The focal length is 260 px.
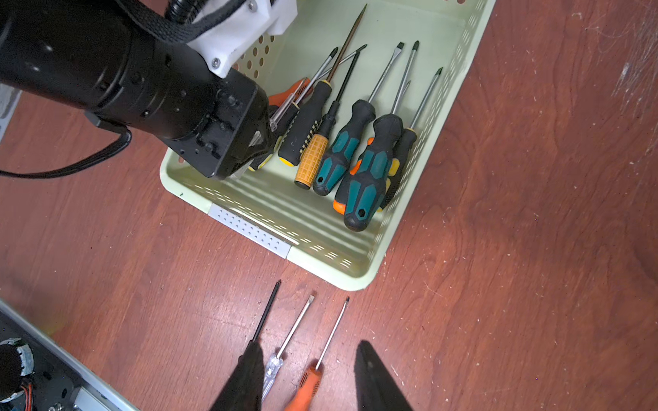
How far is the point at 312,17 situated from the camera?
31.6 cm

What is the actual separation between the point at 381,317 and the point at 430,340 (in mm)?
48

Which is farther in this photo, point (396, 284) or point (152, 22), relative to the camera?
point (396, 284)

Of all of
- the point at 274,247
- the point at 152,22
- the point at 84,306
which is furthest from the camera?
the point at 84,306

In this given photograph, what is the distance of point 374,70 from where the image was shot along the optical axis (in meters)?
0.296

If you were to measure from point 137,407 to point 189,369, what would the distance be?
0.080m

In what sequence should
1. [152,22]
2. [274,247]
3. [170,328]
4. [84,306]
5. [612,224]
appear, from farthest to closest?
[84,306] → [170,328] → [612,224] → [274,247] → [152,22]

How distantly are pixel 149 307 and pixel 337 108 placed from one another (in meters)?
0.317

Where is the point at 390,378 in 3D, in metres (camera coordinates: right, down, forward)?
(0.018, 0.048, 0.076)

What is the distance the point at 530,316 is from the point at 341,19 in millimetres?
349

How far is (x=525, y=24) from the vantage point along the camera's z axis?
280 millimetres

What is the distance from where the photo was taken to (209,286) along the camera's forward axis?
29.2 cm

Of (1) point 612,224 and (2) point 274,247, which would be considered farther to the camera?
(1) point 612,224

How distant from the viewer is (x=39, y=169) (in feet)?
1.178

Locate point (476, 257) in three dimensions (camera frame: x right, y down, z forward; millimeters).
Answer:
(141, 47, 255)

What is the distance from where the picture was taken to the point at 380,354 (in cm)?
25.4

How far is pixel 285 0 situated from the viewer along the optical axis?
17.1 cm

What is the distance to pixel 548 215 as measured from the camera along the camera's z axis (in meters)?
0.252

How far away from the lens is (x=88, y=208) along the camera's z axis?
335 mm

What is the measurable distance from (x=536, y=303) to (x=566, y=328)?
0.028 meters

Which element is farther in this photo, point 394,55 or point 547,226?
point 394,55

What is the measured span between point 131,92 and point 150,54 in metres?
0.021

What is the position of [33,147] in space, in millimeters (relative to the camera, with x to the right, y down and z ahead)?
(-451, -82, 366)
